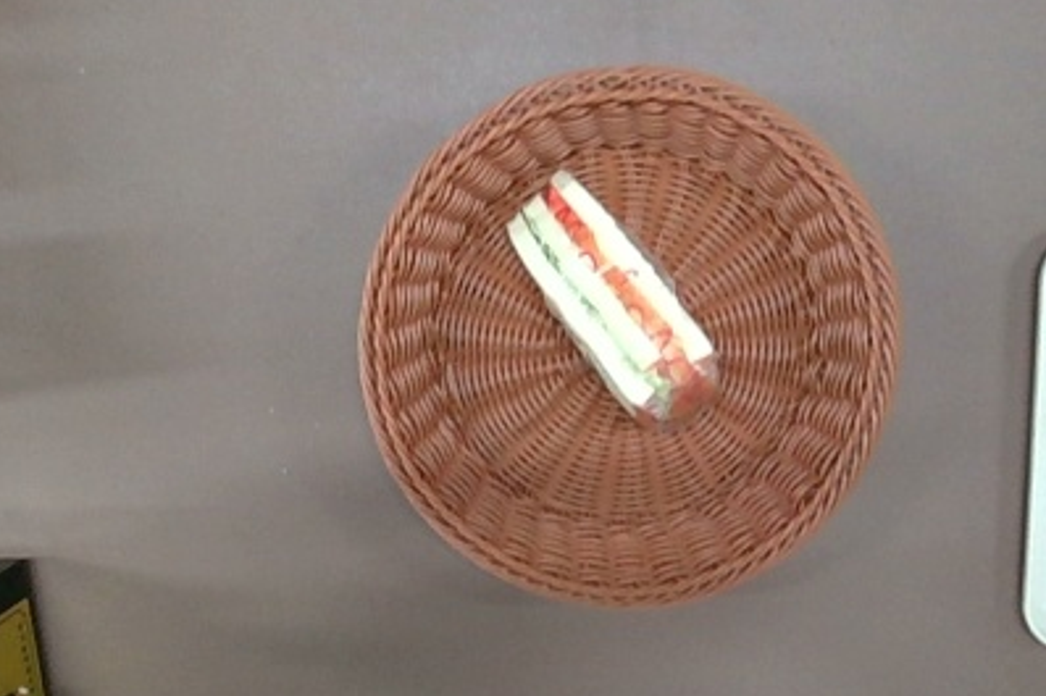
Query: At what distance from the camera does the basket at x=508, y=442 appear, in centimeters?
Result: 61.4
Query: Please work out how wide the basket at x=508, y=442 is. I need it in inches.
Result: 11.4
